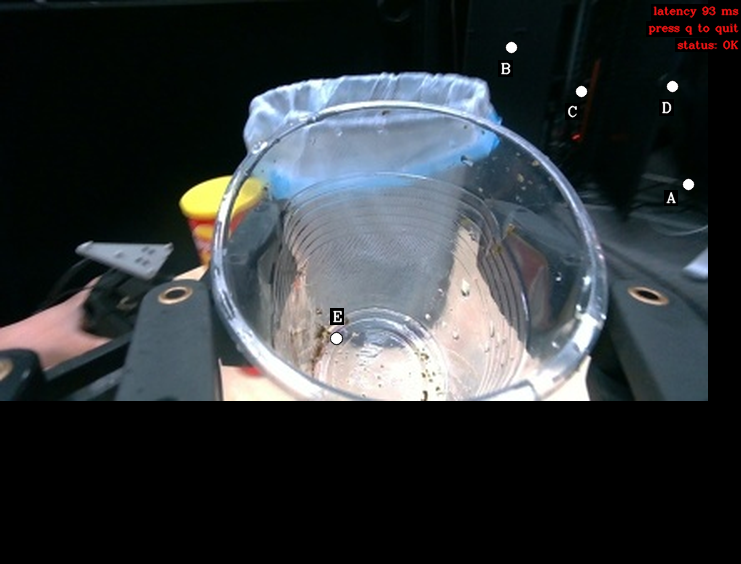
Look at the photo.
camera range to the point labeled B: 1.46 m
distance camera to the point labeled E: 0.16 m
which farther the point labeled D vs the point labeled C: the point labeled C
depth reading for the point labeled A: 1.78 m
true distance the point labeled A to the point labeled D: 0.77 m
